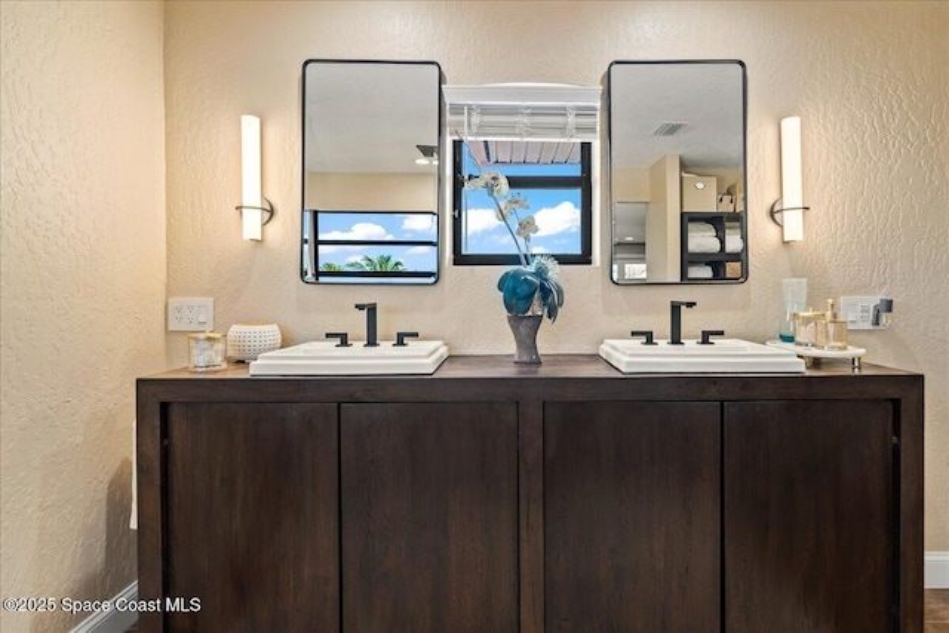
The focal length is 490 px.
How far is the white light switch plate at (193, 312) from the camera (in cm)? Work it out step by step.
Opposite edges: (166, 314), (213, 314)
True size ≈ 17.1 cm
Size in the image = 213 − 166 = 47 px
Distance = focal length × true size ÷ size in the image = 490 × 17.1 ÷ 47 = 178.3 cm
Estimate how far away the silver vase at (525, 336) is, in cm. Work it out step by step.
Opposite edges: (524, 314), (524, 364)
True size ≈ 15.8 cm
Size in the image = 364 − 314 = 50 px
Distance = focal length × true size ÷ size in the image = 490 × 15.8 ÷ 50 = 154.8 cm
